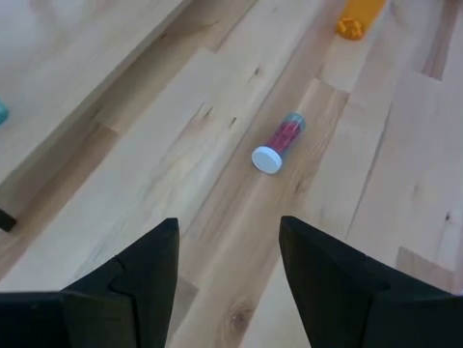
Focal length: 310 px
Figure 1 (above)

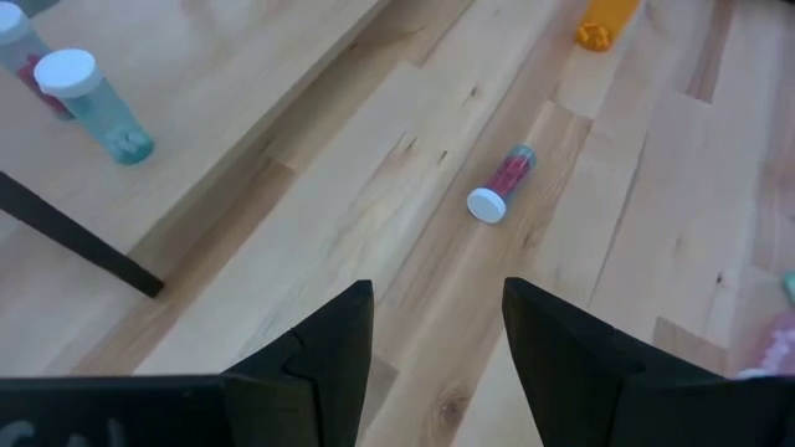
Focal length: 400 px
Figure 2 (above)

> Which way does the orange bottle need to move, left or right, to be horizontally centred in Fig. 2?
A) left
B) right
A) left
